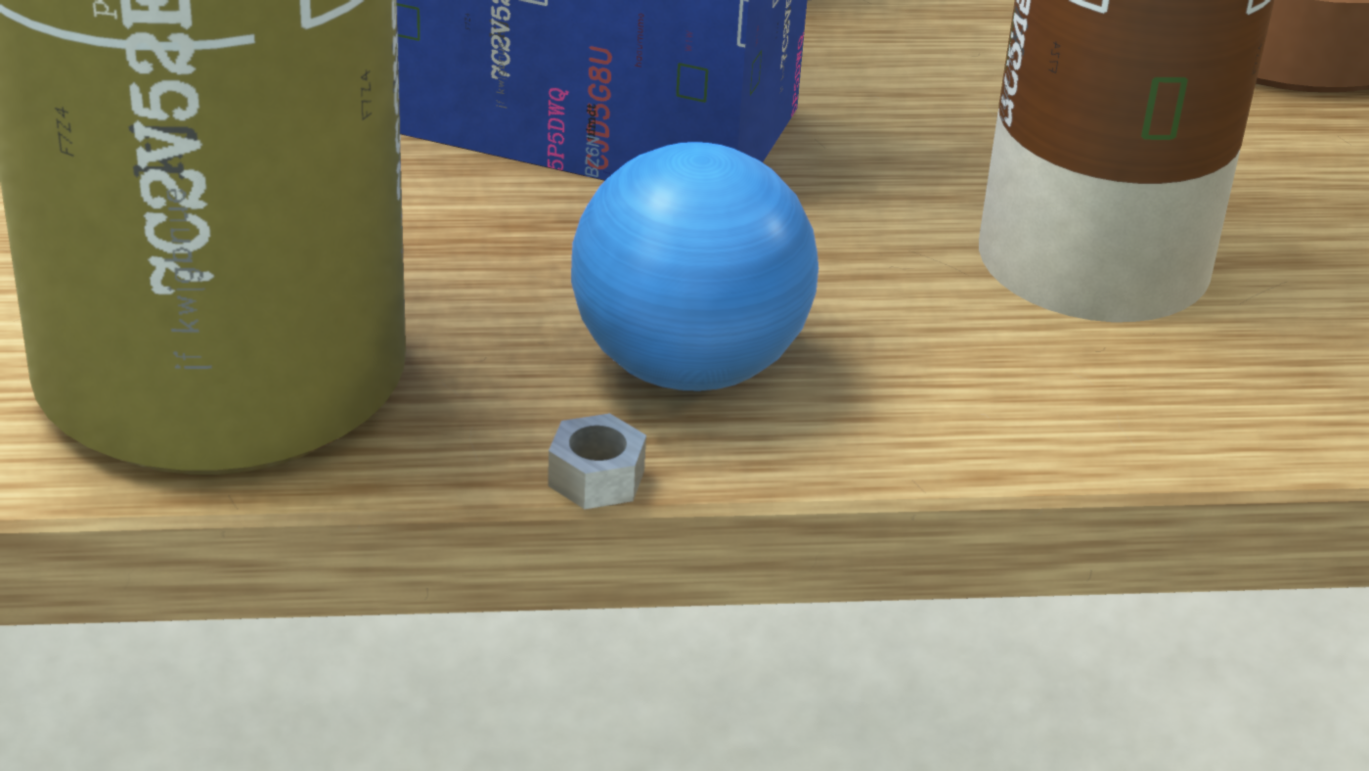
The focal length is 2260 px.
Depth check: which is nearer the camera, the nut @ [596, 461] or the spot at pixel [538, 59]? The nut @ [596, 461]
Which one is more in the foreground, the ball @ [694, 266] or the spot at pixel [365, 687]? The ball @ [694, 266]
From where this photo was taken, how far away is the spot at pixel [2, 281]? Around 549 millimetres
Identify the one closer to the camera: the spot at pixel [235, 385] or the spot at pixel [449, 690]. The spot at pixel [235, 385]
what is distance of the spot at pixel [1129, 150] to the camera Around 531 millimetres
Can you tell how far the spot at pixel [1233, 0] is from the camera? Around 511 millimetres
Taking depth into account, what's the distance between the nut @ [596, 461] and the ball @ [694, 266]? Around 47 millimetres
